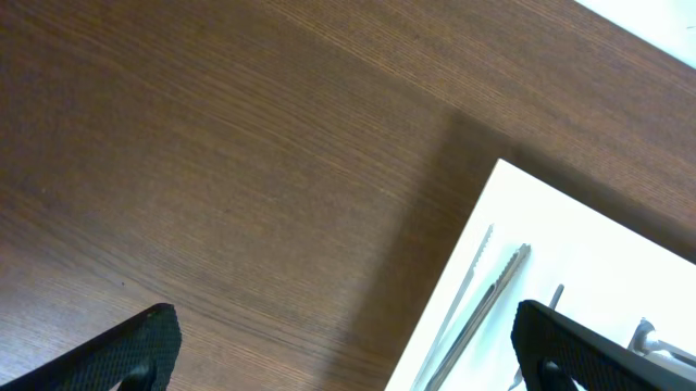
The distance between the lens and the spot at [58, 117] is 29.5 cm.
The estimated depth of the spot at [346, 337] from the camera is 32.4 cm.
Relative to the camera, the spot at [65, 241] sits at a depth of 29.7 cm.
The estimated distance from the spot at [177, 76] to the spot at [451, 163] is 25.8 cm.
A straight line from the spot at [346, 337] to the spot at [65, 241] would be 25.7 cm long.
